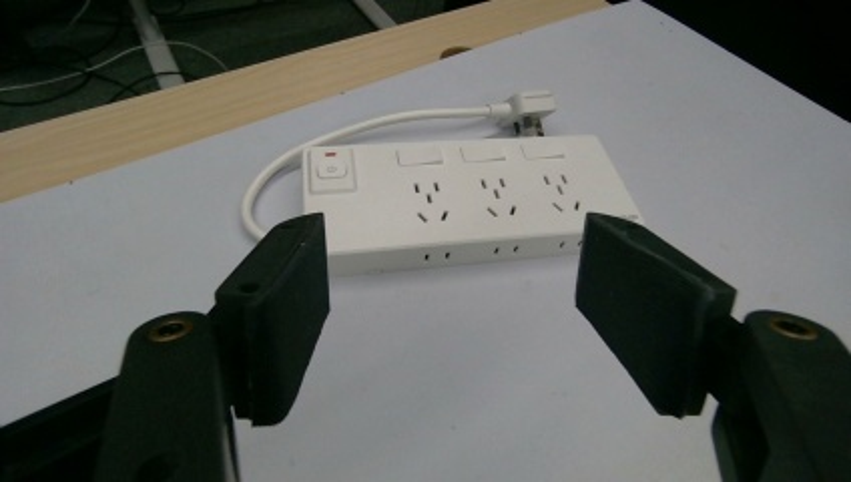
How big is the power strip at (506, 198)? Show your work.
Physical size ≈ 20.7 cm
Endpoints: (306, 212), (627, 191)
Apparent size = sqrt((627 - 306)^2 + (212 - 191)^2) = 322 px
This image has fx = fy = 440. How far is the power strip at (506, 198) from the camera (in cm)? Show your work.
Depth = focal length * physical size / apparent size = 440 * 20.7 / 322 = 28.3 cm
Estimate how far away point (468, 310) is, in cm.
25.6
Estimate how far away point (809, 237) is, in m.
0.32
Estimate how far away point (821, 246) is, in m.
0.32
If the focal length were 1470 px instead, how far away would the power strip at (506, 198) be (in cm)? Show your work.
Depth = focal length * physical size / apparent size = 1470 * 20.7 / 322 = 94.5 cm
